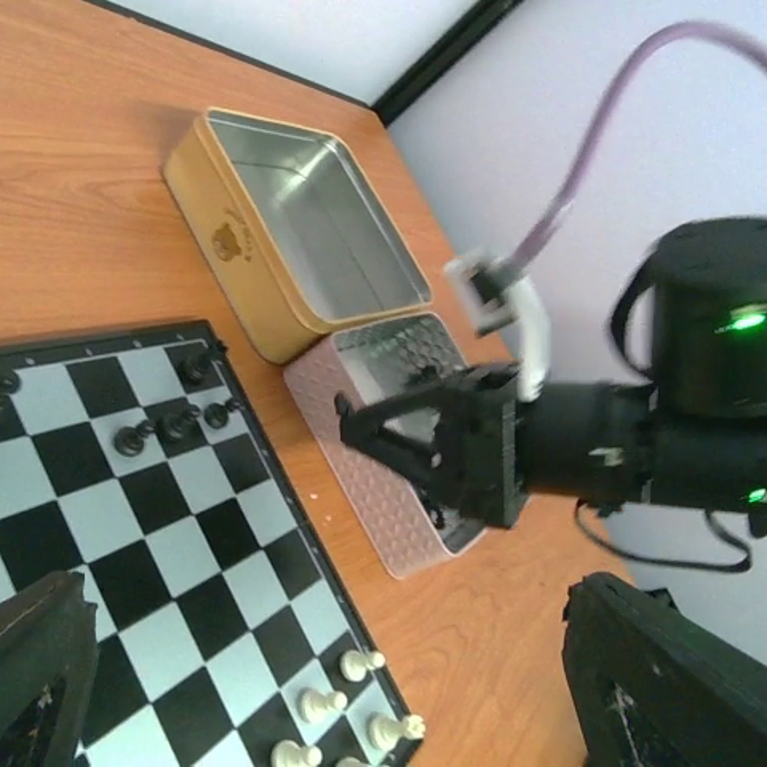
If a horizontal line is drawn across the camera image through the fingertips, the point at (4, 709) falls below it.
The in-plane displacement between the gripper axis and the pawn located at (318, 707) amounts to 0.5 cm left and 20.2 cm down.
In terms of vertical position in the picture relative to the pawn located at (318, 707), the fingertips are further up.
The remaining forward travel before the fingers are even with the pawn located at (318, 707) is 14.1 cm.
